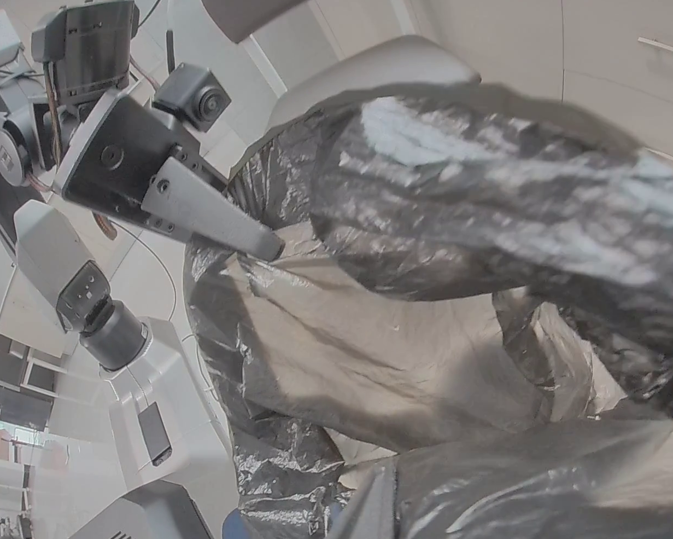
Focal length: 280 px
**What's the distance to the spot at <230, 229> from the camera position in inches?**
4.8

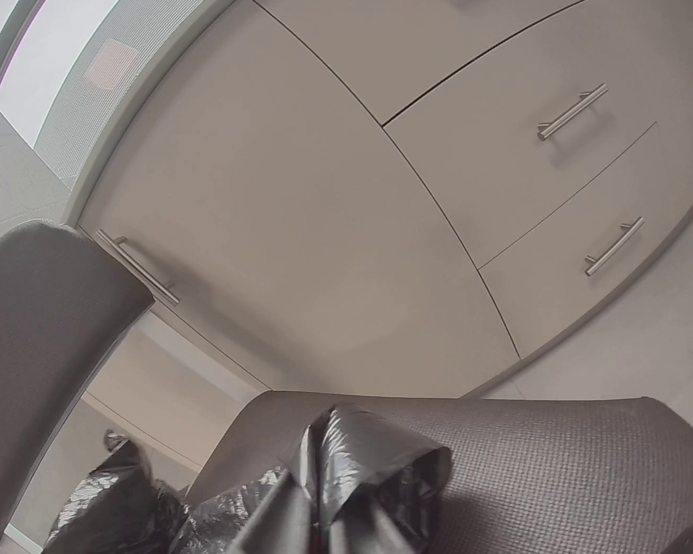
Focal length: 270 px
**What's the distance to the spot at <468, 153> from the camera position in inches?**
11.9

